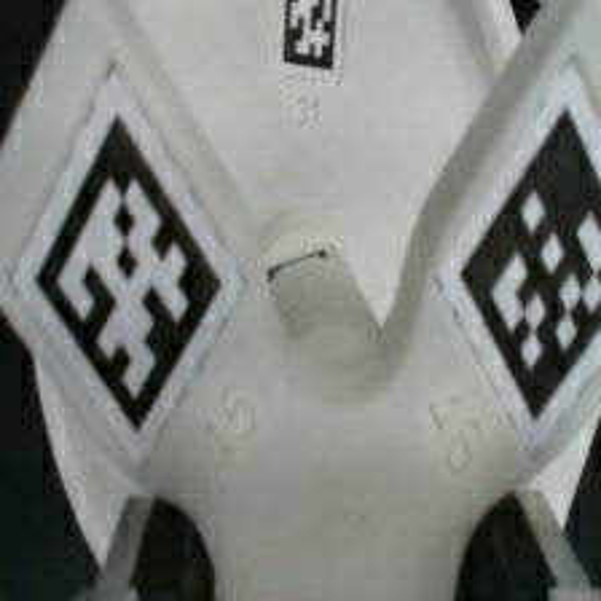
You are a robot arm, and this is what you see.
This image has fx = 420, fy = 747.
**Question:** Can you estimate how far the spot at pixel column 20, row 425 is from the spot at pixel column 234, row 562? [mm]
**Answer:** 159

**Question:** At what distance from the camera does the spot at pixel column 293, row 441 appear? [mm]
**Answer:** 61

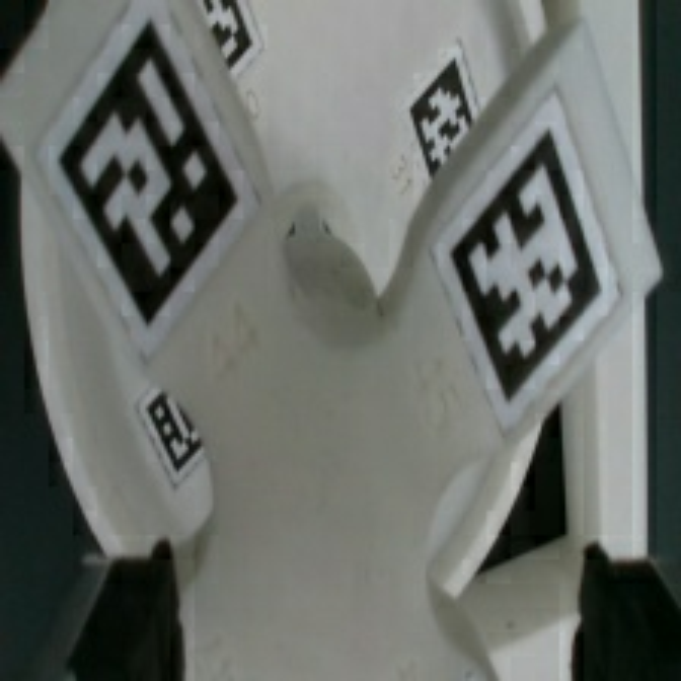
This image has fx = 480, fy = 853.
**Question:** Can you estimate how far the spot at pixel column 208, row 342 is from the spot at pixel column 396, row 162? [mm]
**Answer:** 123

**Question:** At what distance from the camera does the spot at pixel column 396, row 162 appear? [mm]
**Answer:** 190

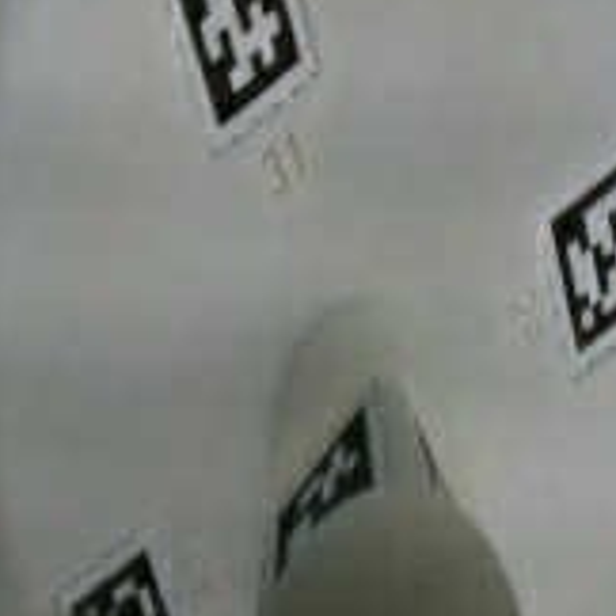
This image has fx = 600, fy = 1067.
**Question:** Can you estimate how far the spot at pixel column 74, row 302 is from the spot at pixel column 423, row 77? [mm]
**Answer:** 82

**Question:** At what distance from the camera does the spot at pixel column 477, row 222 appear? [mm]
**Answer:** 136

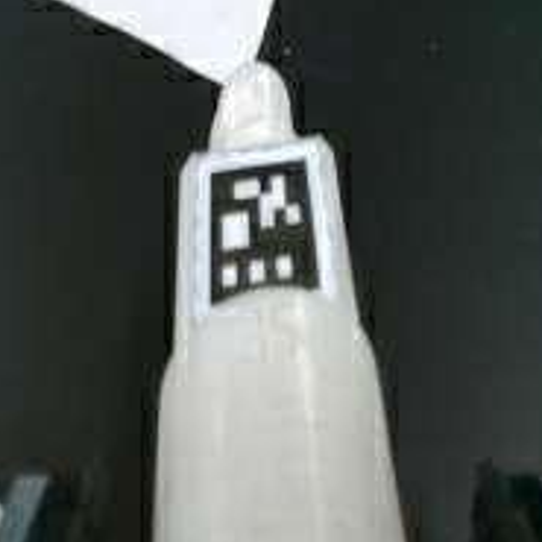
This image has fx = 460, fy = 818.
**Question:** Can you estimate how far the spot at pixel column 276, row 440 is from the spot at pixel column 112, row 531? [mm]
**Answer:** 57

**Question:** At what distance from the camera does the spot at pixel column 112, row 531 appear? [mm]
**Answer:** 106

